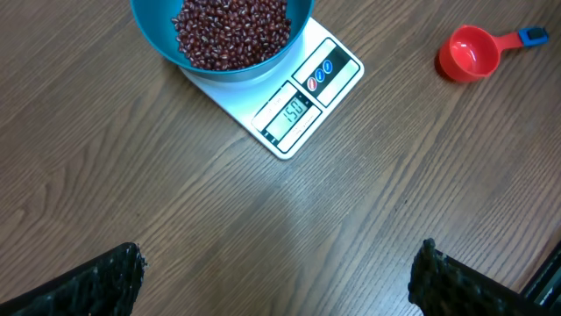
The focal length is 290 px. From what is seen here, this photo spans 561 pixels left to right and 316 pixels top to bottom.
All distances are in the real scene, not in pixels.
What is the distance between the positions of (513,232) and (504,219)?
0.70 inches

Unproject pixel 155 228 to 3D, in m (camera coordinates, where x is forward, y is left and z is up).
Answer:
(0.327, 0.146, -0.080)

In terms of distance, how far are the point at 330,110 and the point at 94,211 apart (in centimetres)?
30.0

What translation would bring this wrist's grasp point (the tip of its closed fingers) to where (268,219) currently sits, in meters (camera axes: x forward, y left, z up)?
(0.236, 0.014, -0.037)

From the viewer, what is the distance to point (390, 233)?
33.3 centimetres

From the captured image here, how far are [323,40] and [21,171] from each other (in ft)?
1.278

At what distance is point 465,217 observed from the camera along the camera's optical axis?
337mm

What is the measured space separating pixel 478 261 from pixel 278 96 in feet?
0.995

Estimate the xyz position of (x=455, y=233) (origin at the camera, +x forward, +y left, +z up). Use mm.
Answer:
(334, -206, -88)

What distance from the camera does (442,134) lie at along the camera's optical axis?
34.9 centimetres

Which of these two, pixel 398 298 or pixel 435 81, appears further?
pixel 435 81

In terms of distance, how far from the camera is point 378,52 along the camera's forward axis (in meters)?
0.361

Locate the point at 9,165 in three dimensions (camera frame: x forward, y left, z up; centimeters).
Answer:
(33.3, 32.2, -0.8)

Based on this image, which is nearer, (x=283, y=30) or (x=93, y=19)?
(x=283, y=30)

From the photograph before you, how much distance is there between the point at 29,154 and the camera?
33.5 cm

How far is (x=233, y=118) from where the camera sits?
34.5 cm

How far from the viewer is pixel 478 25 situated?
369mm

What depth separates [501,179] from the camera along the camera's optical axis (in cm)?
34.4

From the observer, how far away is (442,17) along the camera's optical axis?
370 mm

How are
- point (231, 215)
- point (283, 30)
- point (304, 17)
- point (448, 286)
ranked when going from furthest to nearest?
point (231, 215) > point (283, 30) > point (304, 17) > point (448, 286)

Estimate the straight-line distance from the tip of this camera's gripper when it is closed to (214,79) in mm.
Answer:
223

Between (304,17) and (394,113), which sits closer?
(304,17)

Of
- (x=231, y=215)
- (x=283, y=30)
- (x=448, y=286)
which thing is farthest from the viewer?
(x=231, y=215)

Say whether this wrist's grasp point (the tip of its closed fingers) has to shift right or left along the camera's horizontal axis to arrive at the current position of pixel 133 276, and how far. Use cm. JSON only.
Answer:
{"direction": "left", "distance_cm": 4.7}

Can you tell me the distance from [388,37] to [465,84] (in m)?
0.115

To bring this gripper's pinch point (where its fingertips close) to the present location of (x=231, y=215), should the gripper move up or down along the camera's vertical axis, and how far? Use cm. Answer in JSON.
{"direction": "down", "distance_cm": 3.2}

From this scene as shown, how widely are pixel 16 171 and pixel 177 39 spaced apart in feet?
0.815
